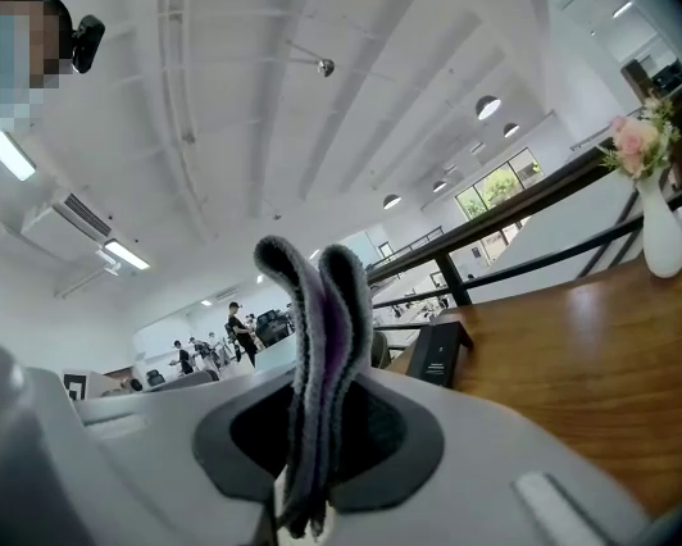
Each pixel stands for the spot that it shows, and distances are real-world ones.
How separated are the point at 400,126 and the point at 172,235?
6.367 m

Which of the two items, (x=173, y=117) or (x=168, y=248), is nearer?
(x=173, y=117)

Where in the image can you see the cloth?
(319, 324)

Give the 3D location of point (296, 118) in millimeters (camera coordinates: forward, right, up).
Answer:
(3057, -787, 2935)

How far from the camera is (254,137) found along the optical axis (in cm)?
296.7

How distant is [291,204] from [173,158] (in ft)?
12.109

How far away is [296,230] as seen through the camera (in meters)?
5.738

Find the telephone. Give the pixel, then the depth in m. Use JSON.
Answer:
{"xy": [437, 354], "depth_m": 0.529}

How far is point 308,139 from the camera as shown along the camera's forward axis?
3713 mm

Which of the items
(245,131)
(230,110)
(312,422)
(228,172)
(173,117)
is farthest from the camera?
(228,172)

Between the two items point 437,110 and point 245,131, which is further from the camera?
point 437,110

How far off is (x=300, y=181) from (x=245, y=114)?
8.506ft

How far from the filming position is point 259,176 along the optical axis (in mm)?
3927

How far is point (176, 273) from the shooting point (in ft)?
14.969

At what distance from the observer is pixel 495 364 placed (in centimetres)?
43.3

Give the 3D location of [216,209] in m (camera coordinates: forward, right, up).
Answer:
(4.033, -2.992, 1.544)

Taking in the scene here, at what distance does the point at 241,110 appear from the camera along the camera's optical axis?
91.00 inches

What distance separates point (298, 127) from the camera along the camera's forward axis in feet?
10.762

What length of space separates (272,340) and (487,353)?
3521 millimetres
